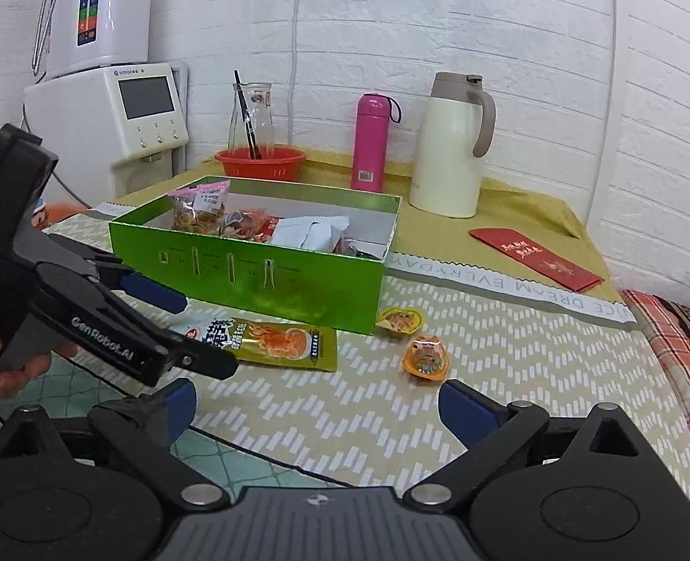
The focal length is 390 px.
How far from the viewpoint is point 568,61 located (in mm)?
586

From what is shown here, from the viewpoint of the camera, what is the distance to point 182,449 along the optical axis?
207 millimetres

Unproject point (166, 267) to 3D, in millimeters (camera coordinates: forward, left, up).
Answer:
(348, 171, 13)

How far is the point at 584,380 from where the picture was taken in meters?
0.29

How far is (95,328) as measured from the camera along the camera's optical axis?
0.506ft

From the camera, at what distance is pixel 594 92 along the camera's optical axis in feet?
1.95

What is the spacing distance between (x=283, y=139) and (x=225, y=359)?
2.381 ft

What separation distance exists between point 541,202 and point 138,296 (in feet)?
2.37

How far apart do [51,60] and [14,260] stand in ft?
3.16

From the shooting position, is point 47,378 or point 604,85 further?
point 604,85

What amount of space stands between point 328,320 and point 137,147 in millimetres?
665

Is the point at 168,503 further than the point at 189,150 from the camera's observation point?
No

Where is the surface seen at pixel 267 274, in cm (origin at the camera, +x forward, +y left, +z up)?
(32.7, 6.5, 0.5)

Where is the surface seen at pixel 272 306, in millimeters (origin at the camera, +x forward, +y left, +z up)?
(341, 64, -23)

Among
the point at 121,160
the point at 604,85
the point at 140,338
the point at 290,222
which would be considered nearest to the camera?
the point at 140,338

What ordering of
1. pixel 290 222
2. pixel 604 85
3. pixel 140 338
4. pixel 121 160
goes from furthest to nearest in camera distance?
pixel 121 160
pixel 604 85
pixel 290 222
pixel 140 338

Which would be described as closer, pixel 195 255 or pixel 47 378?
pixel 47 378

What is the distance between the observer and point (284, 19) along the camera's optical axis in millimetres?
715

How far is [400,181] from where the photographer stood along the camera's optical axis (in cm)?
78.7

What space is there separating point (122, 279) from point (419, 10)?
73.2cm

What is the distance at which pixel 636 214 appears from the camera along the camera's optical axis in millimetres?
654

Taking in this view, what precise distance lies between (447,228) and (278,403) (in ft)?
1.50

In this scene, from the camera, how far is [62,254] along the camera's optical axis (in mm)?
195
